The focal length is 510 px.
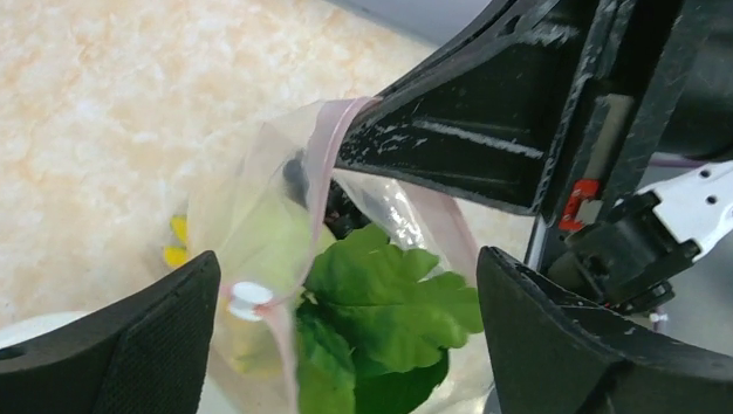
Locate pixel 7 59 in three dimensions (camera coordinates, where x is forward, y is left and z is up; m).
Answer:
(0.519, 0.384, 0.158)

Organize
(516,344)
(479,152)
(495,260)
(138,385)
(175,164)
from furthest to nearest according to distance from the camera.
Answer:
(175,164) > (479,152) > (495,260) > (516,344) > (138,385)

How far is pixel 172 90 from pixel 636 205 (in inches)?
18.36

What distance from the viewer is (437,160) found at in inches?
7.36

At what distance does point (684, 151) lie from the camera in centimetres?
17.4

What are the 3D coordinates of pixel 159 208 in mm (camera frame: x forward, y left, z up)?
(480, 199, -2)

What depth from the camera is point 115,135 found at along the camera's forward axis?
1.656 feet

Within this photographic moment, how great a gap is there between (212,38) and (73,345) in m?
0.576

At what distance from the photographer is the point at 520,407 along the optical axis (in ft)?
0.369

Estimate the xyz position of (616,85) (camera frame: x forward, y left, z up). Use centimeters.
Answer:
(15.4, -7.6, 3.7)

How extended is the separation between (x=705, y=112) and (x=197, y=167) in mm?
446

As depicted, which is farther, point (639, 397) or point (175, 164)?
point (175, 164)

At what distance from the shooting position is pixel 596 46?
0.493ft

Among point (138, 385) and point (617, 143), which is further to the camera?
point (617, 143)

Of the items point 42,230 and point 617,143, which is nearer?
point 617,143

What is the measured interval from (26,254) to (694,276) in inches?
26.75

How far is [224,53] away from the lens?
0.583m

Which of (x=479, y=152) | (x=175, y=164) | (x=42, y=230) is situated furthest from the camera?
(x=175, y=164)

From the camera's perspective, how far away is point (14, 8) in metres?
0.551

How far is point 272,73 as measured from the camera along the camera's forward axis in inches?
23.01

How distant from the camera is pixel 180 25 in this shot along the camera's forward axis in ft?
1.933

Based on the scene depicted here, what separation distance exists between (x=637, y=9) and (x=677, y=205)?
307 mm

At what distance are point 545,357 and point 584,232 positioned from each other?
35.6 centimetres
